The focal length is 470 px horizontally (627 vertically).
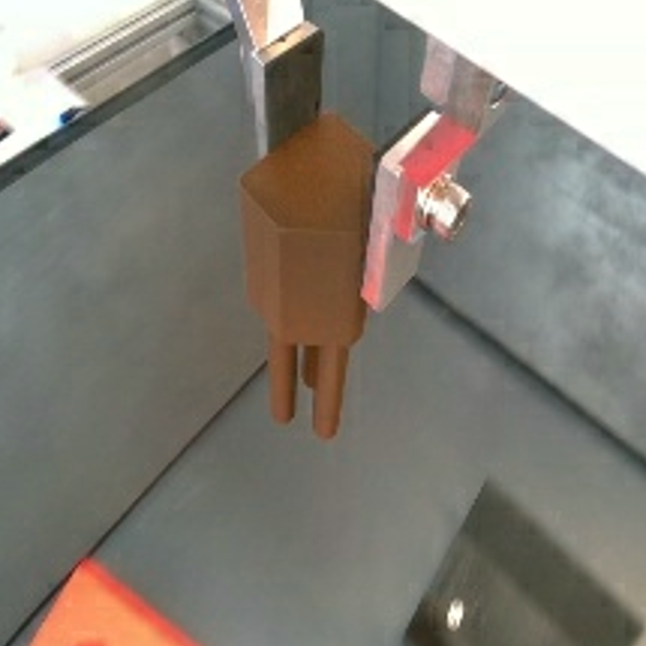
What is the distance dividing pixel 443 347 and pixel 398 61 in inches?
9.59

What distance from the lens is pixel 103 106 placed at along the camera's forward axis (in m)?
0.383

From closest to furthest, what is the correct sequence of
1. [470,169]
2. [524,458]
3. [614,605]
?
[614,605], [524,458], [470,169]

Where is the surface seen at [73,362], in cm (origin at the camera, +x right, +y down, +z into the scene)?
(-19.6, 2.3, 35.9)

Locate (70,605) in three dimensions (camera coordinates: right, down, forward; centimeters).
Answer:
(-16.9, 14.3, 30.7)

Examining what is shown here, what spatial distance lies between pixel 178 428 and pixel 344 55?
337 mm

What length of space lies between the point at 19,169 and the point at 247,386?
0.764ft

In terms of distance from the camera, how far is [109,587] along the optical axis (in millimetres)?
313

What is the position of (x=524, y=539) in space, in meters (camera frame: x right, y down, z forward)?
(0.151, 0.122, 0.358)

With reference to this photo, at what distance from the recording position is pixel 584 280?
43.6cm

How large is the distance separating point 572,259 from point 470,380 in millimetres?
124

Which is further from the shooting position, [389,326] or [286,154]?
[389,326]

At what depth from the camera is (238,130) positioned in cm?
43.8

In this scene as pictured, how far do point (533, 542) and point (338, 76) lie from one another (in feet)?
1.245

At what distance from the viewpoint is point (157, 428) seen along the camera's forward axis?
397 millimetres

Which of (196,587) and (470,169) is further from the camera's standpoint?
(470,169)

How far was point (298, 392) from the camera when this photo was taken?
450mm

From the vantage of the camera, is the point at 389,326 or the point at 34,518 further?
the point at 389,326

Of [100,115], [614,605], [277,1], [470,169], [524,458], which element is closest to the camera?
[277,1]

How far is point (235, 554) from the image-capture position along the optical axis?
37.5 cm

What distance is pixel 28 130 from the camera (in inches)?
18.76

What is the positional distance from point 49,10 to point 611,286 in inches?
32.61

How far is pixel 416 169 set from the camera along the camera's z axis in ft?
0.345
